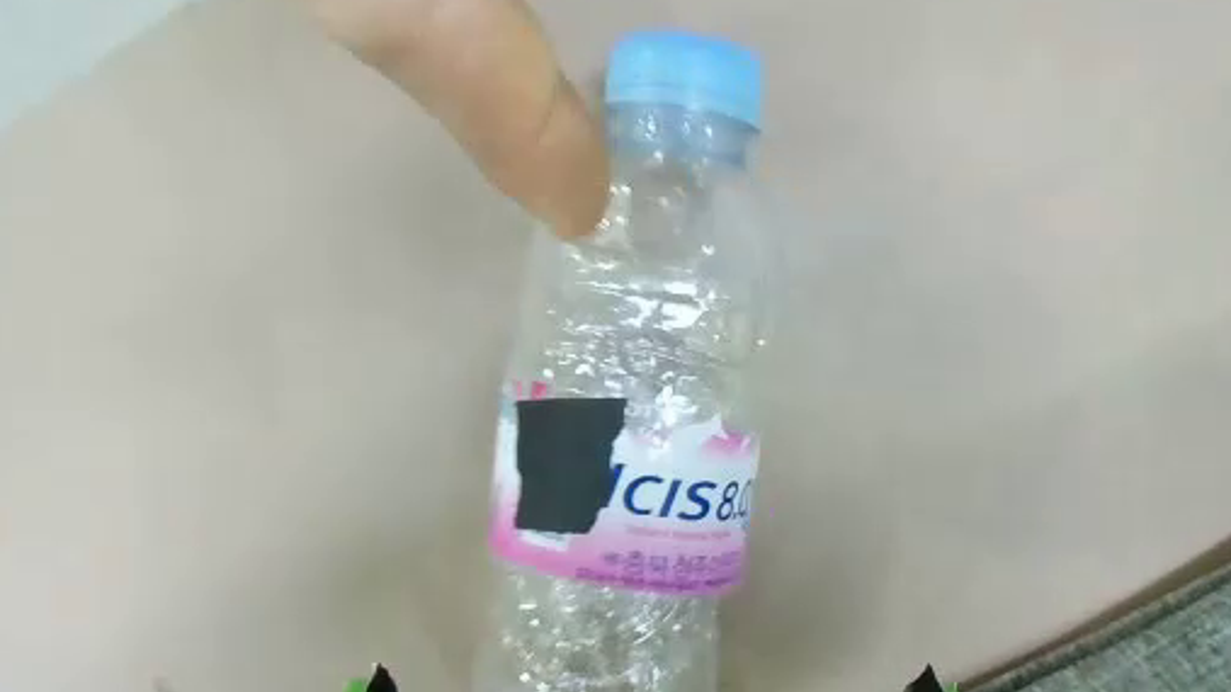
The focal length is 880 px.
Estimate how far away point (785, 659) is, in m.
0.217
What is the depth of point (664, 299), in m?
0.154
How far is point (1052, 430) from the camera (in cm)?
20.4
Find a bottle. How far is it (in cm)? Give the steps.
Position in the image: (625, 469)
Endpoints: (498, 424), (757, 450)
Apparent span = √((757 − 498)² + (450 − 424)²) = 260 px
Real span ≈ 4.9 cm
Distance = focal length × real span / apparent span = 880 × 4.9 / 260 = 16.6 cm
